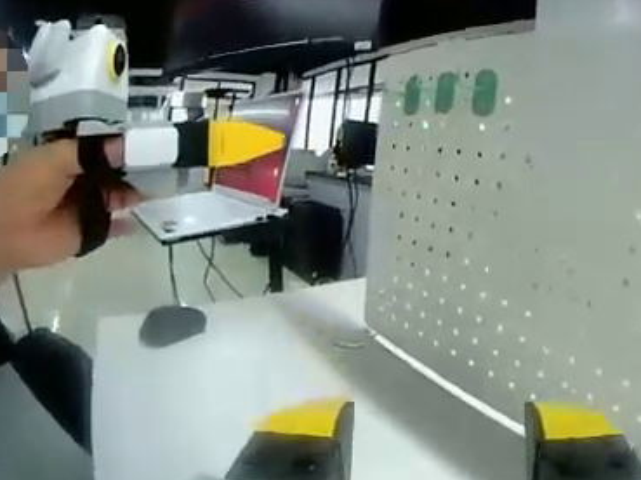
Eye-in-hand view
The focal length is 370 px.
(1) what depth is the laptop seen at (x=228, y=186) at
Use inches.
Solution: Somewhere near 35.3 inches.
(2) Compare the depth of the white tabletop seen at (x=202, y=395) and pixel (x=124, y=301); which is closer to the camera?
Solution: Pretty sure it's the white tabletop seen at (x=202, y=395).
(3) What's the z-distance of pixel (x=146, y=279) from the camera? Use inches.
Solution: I'd estimate 106.3 inches.
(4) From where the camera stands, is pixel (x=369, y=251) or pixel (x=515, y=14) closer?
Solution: It looks like pixel (x=369, y=251) is nearer.
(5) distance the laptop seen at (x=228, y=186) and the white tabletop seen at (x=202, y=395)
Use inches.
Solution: About 24.3 inches.
